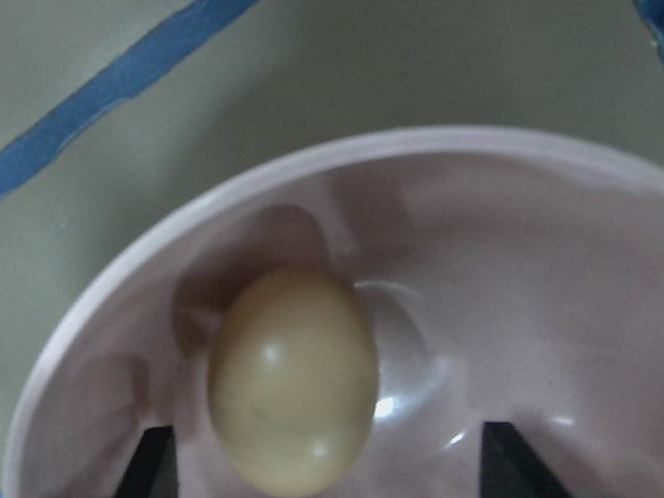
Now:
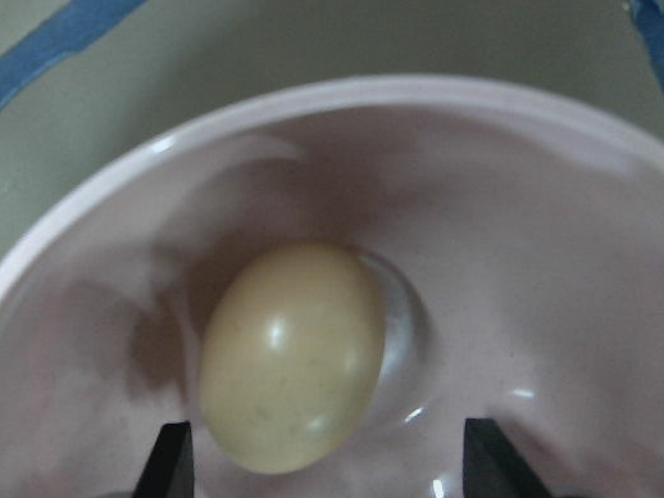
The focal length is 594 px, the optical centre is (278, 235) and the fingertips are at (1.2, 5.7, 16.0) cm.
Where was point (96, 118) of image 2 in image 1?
[148, 158]
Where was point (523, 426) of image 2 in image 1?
[558, 443]
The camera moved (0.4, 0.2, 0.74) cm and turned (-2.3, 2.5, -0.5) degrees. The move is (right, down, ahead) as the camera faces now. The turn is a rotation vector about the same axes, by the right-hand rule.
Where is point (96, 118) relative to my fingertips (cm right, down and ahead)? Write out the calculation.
Same point in image 1: (148, 158)
Lens distortion: small
Without the rotation = (148, 158) rotated by (2.3, -2.5, 0.5) degrees = (120, 131)
Shift in x = 120 - 96 = 24 px
Pixels from centre = 120 - 278 = -158 px
Depth = (focal length * move right - pixels from centre * move ahead) / shift = (594 * 0.4 - (-158) * 0.74) / 24 = (237.6 - (-116.92)) / 24 = 354.52 / 24 = 14.8 cm
Right of the camera = (x - centre x) * depth / focal length = (96 - 278) * 14.8 / 594 = -4.5 cm
Down from the camera = (y - centre y) * depth / focal length = (118 - 235) * 14.8 / 594 = -2.9 cm
Offset = (right, down, depth) - fingertips = (-4.5, -2.9, 14.8) - (1.2, 5.7, 16.0) = (-5.7, -8.6, -1.2) cm
Would the fingertips close on that exact spot? no
